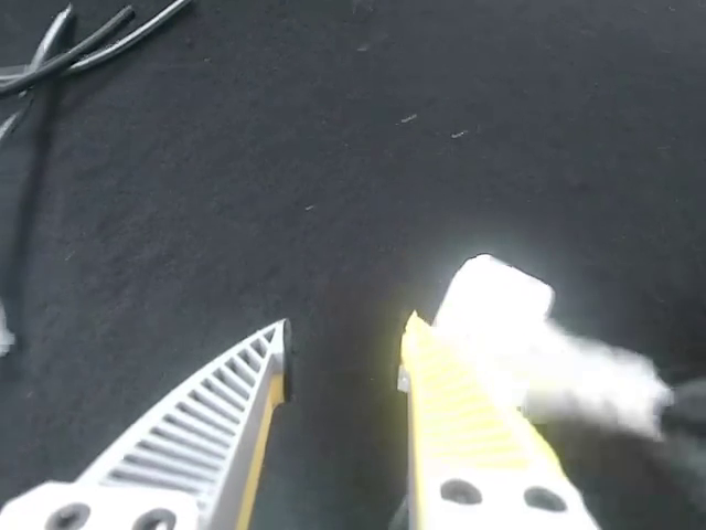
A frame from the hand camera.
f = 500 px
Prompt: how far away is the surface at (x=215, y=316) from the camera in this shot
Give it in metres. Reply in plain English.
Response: The surface at (x=215, y=316) has a depth from the camera of 0.175 metres.

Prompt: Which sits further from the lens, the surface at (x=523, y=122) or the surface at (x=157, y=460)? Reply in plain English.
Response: Checking the surface at (x=157, y=460) against the surface at (x=523, y=122), the farther from the camera turns out to be the surface at (x=523, y=122).

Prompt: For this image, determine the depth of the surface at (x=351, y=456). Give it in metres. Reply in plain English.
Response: The surface at (x=351, y=456) appears at a camera distance of 0.162 metres.

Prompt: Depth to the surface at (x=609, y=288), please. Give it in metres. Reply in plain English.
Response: The z-distance from the camera to the surface at (x=609, y=288) is 0.195 metres.

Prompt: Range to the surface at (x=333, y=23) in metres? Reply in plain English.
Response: Looking through the camera, the surface at (x=333, y=23) is about 0.242 metres away.

